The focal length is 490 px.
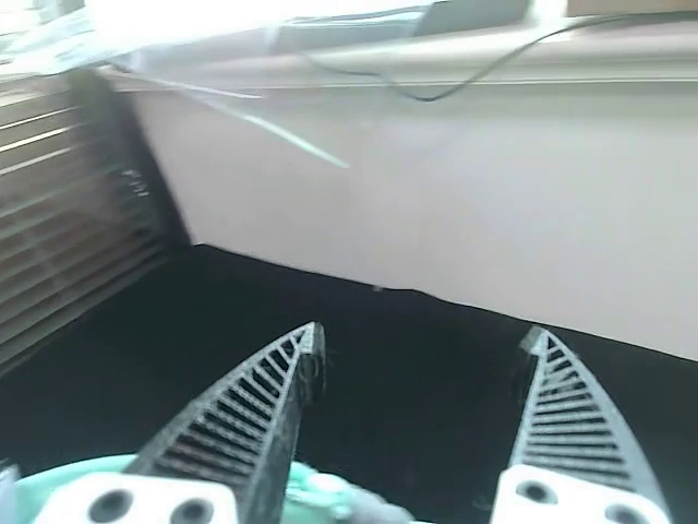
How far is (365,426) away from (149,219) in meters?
0.508

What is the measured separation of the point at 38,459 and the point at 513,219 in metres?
0.530

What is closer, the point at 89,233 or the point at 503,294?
the point at 503,294

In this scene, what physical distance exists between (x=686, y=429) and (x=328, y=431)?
28.6cm

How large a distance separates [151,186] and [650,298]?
65.3 cm

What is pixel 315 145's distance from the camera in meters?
0.509

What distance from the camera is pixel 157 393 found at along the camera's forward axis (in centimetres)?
55.6

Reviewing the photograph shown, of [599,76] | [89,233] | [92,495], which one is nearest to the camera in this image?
[92,495]

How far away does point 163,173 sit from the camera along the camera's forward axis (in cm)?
73.4

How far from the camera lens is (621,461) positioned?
3.27 inches

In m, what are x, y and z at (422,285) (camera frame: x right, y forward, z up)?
(0.088, 0.556, -0.035)

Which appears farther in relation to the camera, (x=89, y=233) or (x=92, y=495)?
(x=89, y=233)

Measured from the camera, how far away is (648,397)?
1.319 feet

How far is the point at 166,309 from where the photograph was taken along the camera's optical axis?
703 mm

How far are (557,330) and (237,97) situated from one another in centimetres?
38.3

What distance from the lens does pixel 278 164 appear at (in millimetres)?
570

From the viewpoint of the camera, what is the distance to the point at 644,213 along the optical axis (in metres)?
0.364

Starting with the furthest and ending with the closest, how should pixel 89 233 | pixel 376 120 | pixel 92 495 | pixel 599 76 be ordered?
pixel 89 233 > pixel 376 120 > pixel 599 76 > pixel 92 495

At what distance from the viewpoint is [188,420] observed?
94 millimetres

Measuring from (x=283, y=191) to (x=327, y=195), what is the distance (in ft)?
0.233

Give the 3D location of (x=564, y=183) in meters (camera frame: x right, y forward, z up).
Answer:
(0.170, 0.384, 0.055)

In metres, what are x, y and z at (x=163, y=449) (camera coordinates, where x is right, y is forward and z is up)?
(-0.032, 0.088, -0.034)

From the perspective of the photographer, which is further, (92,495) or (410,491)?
(410,491)
